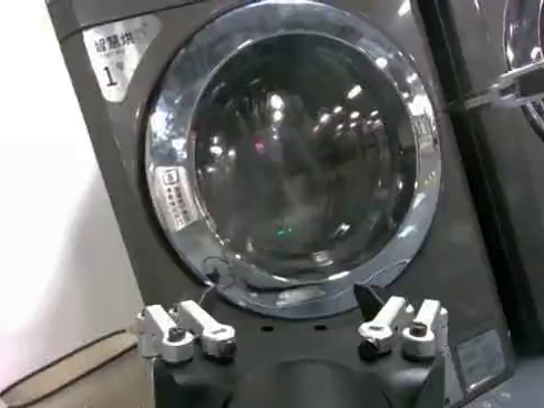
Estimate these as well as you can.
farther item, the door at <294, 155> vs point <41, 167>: point <41, 167>
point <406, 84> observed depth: 699 mm
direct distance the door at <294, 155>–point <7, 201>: 1169 mm
